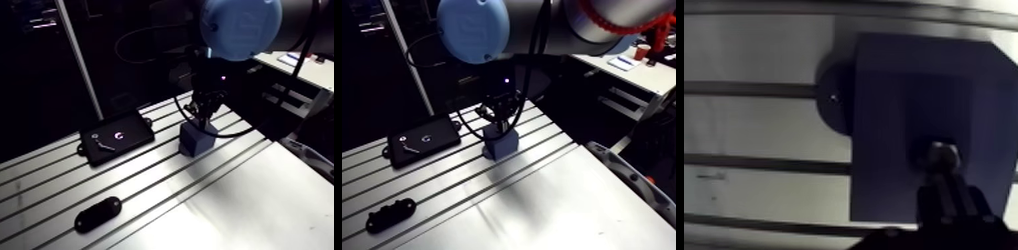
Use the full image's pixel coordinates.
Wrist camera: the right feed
I want to know how far the point at (x=854, y=220) is from the camera.
193 mm.
Can you tell how far the blue block at (x=937, y=92) is from the camera?
167 mm.
In this picture, how far from the camera is the point at (x=710, y=227)?
292 mm.
Compared with the point at (x=887, y=112), is the point at (x=858, y=229) closer to the camera? Answer yes or no.
No.
Depth reading at the point at (x=876, y=161)?
180 mm.
Would you say the point at (x=875, y=112) sits under 400 mm away from the camera? Answer yes or no.
Yes.
How far off is the point at (x=841, y=215) from whoever took this picture?
278 mm.
